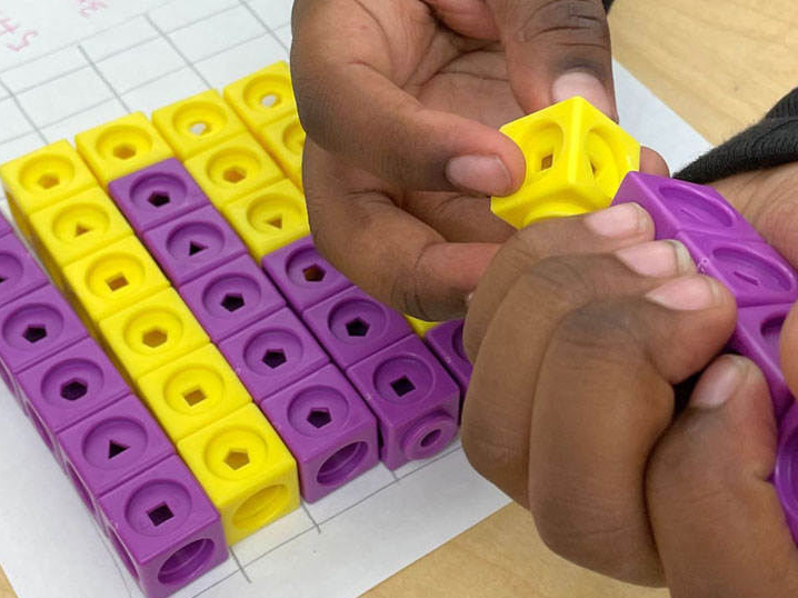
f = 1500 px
The estimated depth of the yellow connecting cube located at <567, 162> from the camera is 22.4 cm.
Of the spot at <258, 310> and the spot at <671, 519>, the one sitting further away is the spot at <258, 310>.
The yellow connecting cube located at <567, 162> and the spot at <671, 519> sit about 5.5 cm from each other.
The camera sees the spot at <163, 390> at a depth of 27.6 cm.
